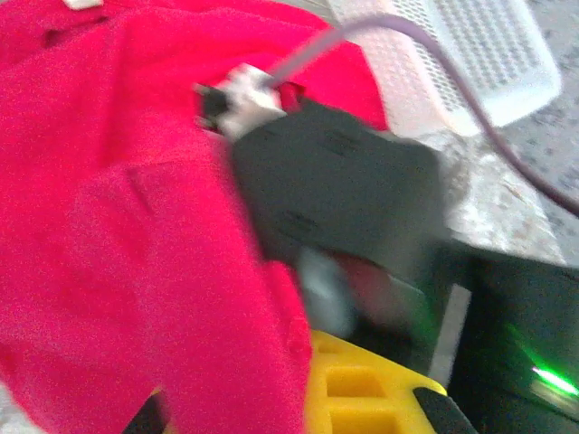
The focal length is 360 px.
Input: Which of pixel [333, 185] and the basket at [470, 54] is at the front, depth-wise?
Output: Pixel [333, 185].
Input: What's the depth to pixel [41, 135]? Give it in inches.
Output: Around 10.2 inches.
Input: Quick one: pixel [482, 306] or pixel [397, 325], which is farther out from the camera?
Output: Pixel [482, 306].
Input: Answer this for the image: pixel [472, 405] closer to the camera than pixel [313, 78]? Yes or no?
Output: Yes.
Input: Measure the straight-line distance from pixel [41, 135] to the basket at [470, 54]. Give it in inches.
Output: Around 22.3 inches.
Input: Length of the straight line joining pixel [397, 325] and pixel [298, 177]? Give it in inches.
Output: Around 1.9 inches.
